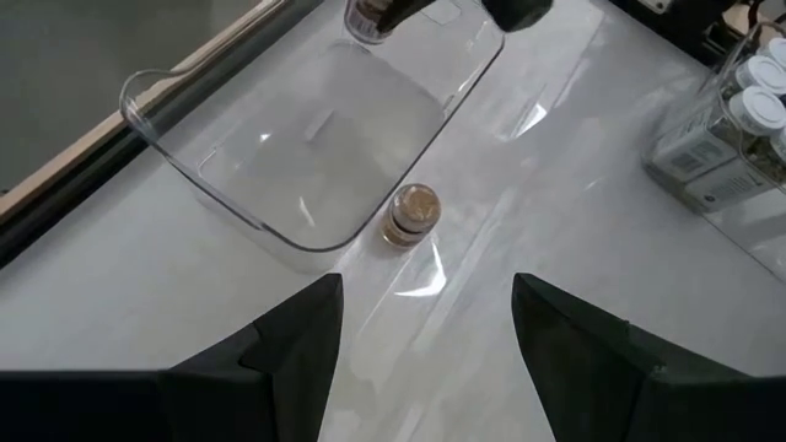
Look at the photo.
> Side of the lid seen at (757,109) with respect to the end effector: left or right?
right
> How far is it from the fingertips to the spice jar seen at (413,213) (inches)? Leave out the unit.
7.7
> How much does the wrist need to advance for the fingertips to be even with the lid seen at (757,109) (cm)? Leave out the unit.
26.6
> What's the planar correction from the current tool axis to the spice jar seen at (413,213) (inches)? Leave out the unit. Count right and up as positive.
[0.1, -1.6]
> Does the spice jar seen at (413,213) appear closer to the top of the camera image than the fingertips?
yes
